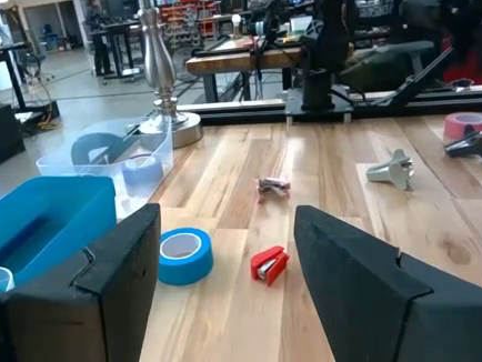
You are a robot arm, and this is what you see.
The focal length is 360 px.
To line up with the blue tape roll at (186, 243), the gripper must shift left.
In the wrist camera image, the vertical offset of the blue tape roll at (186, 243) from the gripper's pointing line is 15.1 cm down.
